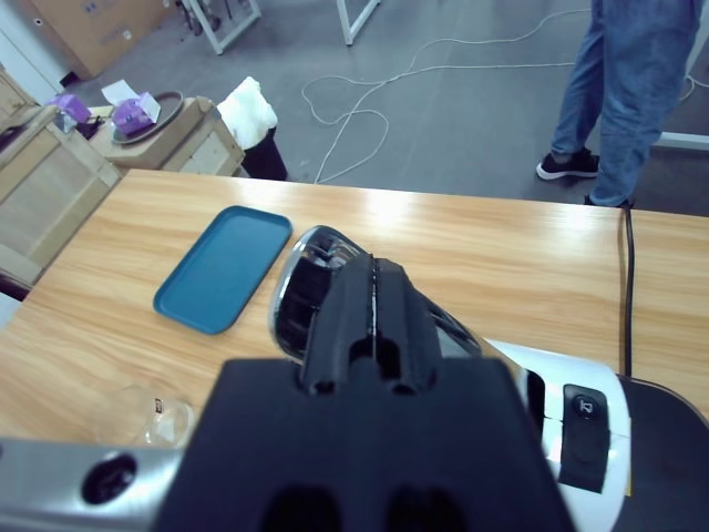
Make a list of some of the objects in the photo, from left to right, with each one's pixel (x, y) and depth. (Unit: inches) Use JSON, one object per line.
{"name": "cardboard box", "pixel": [51, 180], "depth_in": 31.9}
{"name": "purple tissue pack", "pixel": [72, 105], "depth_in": 49.3}
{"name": "cardboard box", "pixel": [91, 34], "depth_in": 120.7}
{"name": "purple tissue pack", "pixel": [133, 115], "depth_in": 41.4}
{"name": "clear glass cup", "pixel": [134, 416], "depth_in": 17.1}
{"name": "round metal tray", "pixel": [171, 102], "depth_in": 44.4}
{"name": "cardboard box", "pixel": [198, 140], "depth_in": 46.9}
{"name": "blue plastic tray", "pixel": [217, 277], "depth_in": 21.7}
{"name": "black trash bin", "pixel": [264, 161], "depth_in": 64.2}

